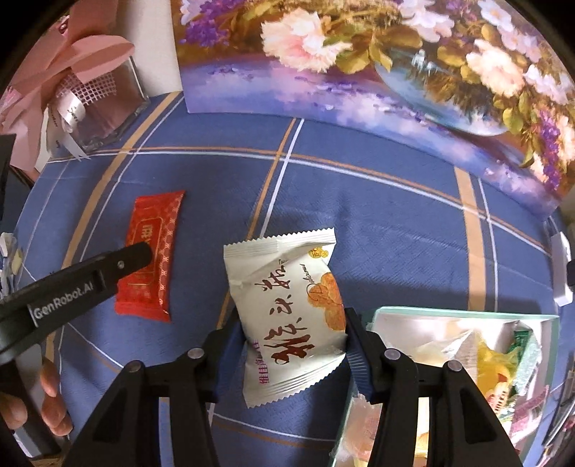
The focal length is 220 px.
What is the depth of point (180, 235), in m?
0.17
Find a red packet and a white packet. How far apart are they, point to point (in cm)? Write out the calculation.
Red packet: pixel (142, 292), depth ≈ 14.6 cm
White packet: pixel (284, 292), depth ≈ 10.6 cm
Offset in the image plane ≈ 11.6 cm
Depth offset = 14.6 - 10.6 = 4.0 cm
Distance = √(offset in the image plane² + depth offset²) = √(11.6² + 4.0²) = 12.3 cm
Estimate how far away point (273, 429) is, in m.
0.12
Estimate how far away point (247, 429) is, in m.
0.12
